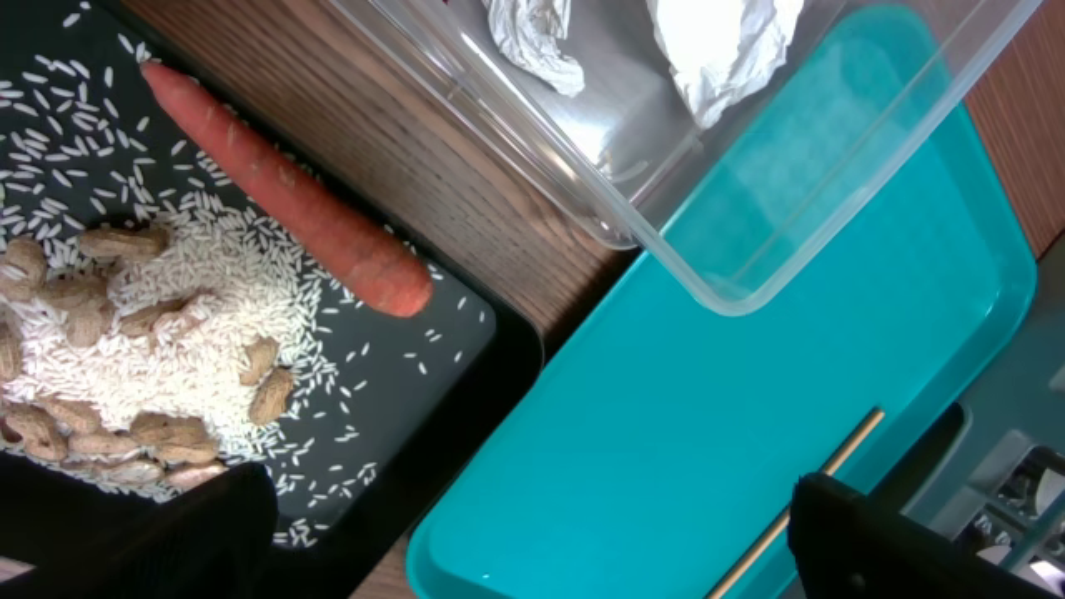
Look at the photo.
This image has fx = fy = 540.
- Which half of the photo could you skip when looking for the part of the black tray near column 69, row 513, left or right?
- Right
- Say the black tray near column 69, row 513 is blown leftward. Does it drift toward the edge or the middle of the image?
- The edge
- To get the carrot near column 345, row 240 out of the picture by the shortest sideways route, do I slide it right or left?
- Left
